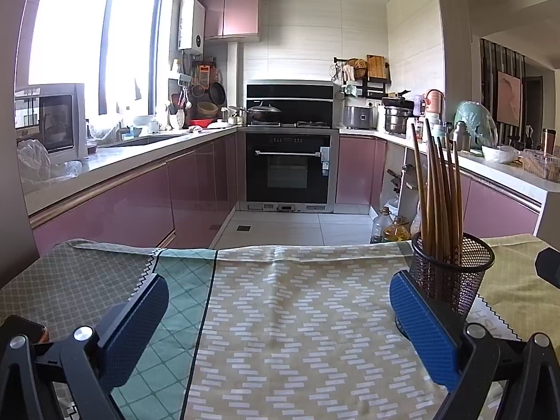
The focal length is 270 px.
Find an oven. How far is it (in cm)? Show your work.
Location: (290, 171)
Endpoints: (243, 168), (335, 171)
Size in the image = sqrt((335 - 243)^2 + (171 - 168)^2) = 92 px
Real size ≈ 83.8 cm
Depth = focal length * real size / size in the image = 270 * 83.8 / 92 = 245.9 cm
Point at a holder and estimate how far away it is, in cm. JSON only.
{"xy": [453, 278], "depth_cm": 19.5}
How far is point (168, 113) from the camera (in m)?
2.149
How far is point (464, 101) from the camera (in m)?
1.444
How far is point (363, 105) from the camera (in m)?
2.742
